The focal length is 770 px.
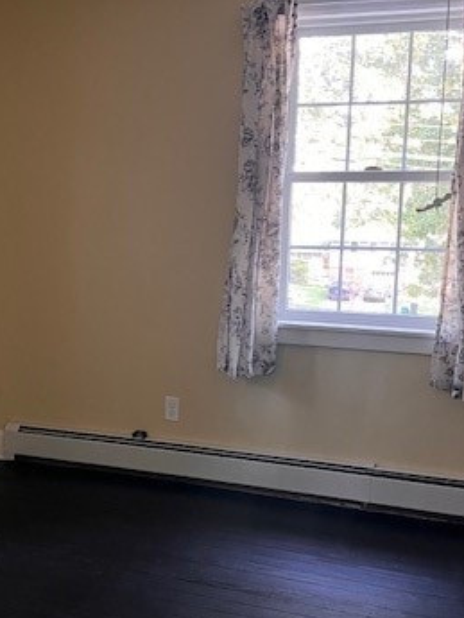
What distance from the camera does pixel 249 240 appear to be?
11.9ft

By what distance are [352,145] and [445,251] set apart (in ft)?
2.14

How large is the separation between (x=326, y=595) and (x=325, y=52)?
2399 millimetres

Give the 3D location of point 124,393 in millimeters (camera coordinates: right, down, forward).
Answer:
(-578, 453, 4089)

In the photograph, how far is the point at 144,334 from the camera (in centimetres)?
402

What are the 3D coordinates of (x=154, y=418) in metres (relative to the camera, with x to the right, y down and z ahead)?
(-0.41, 0.58, 4.06)

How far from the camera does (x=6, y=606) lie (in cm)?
264

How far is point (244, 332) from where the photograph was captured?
3674 mm

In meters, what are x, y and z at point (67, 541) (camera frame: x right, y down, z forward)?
(-0.70, 0.99, 3.20)

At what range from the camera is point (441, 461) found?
145 inches

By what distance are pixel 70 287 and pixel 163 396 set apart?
2.54ft

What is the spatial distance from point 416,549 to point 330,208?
1.58 m

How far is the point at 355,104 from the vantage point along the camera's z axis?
3.66 metres

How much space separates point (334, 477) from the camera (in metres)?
3.70

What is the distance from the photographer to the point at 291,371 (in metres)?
3.82

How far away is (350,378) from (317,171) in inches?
39.3

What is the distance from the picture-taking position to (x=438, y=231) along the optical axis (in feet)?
11.9

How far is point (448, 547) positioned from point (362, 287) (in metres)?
1.23

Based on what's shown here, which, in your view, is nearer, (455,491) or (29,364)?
(455,491)
